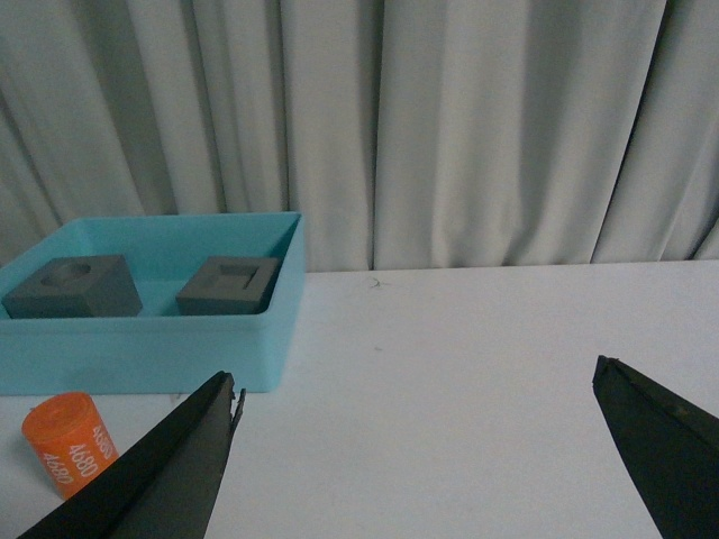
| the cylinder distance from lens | 0.323 metres. |
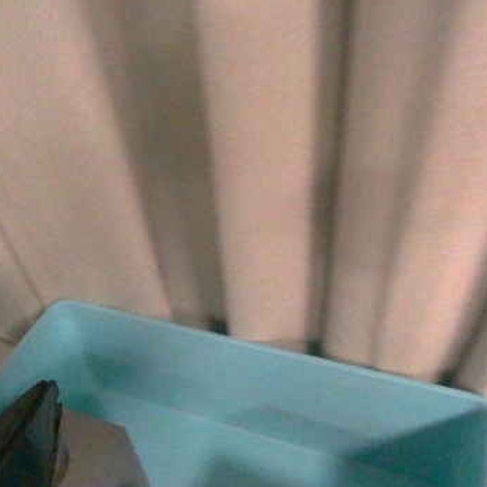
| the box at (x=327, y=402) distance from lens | 0.358 metres. |
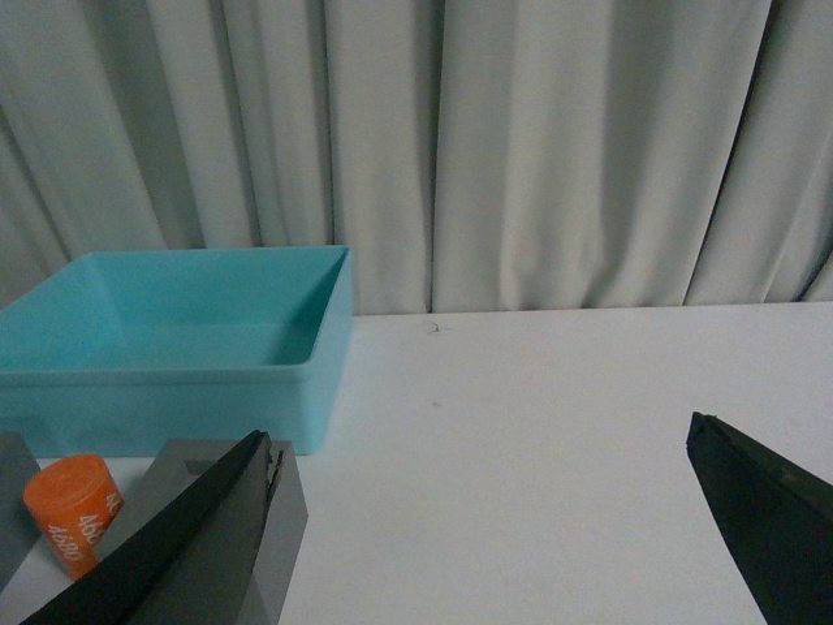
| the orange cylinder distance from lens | 0.318 metres. |
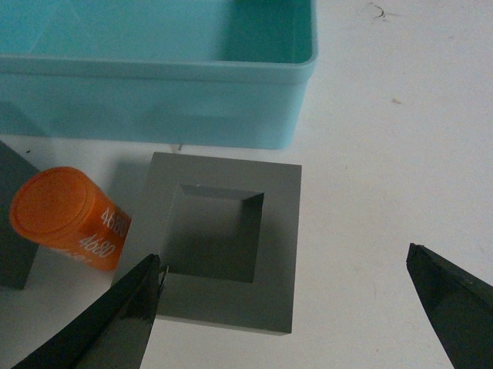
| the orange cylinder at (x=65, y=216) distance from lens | 0.167 metres. |
